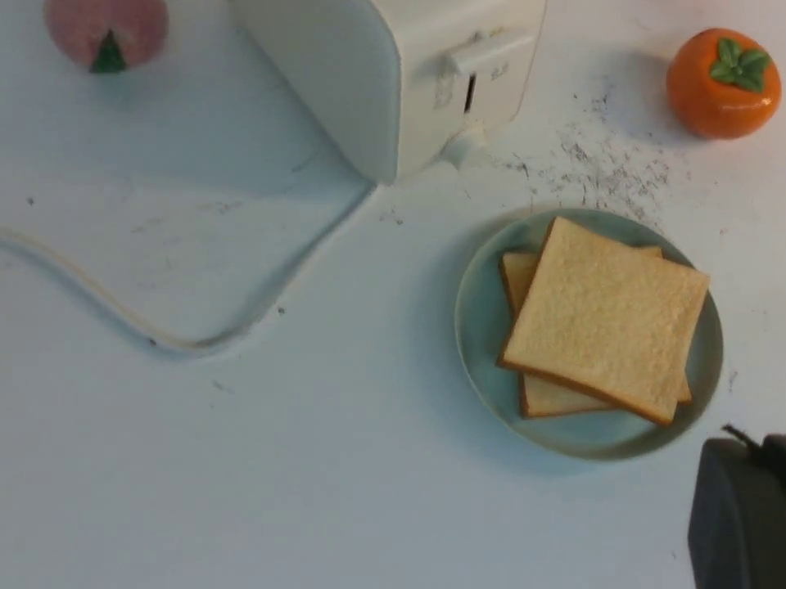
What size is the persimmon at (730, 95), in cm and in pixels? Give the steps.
Actual size ≈ 8.3 cm
Edges: (685, 44), (759, 127)
Size in pixels = √((759 - 685)² + (127 - 44)²) = 111 px
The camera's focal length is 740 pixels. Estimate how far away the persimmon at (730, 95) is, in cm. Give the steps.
Distance from the camera = focal length · actual size / size in pixels = 740 · 8.3 / 111 = 55.3 cm
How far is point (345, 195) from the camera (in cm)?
52.1
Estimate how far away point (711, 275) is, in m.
0.55
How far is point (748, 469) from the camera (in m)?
0.10
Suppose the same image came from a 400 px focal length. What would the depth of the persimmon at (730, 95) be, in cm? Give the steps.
Distance from the camera = focal length · actual size / size in pixels = 400 · 8.3 / 111 = 29.9 cm
